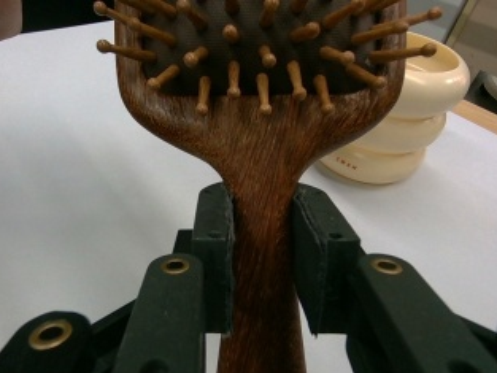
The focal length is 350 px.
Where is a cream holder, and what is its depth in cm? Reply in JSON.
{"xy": [380, 157], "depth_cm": 27.1}
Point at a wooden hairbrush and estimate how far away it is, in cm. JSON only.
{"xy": [259, 81], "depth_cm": 8.8}
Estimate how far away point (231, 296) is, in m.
0.079
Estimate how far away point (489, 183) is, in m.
0.311
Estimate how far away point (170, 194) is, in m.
0.266
